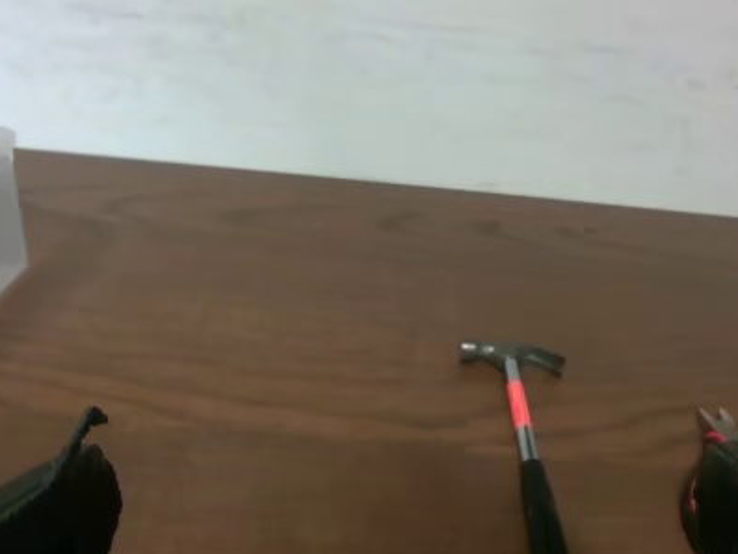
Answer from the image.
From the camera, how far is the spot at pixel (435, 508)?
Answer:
About 0.289 meters.
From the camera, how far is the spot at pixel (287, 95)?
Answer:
About 0.571 meters.
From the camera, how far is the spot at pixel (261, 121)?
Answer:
About 0.587 meters.
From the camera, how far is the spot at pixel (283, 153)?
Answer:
About 0.602 meters.
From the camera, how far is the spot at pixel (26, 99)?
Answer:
About 0.594 meters.
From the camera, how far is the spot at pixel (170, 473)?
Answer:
About 0.298 meters.
